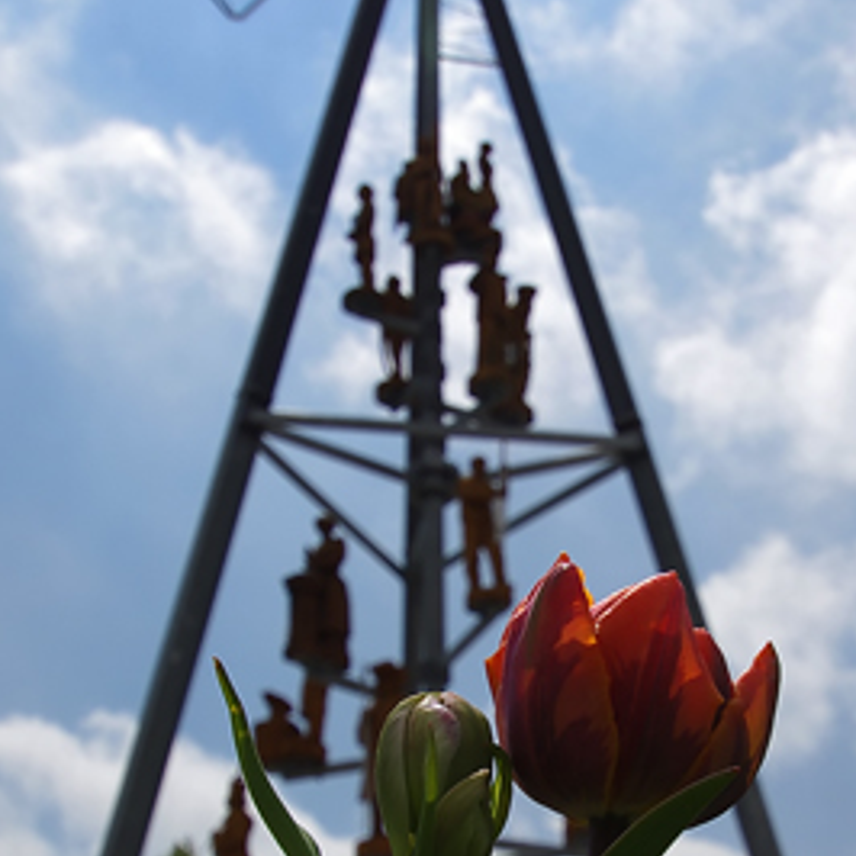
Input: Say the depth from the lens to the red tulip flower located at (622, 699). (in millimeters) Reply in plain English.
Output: Estimated at 442 mm.
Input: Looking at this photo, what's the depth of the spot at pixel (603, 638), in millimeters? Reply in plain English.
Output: It's about 443 mm away.
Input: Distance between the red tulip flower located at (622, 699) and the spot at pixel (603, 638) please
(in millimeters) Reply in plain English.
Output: Somewhere around 15 mm.
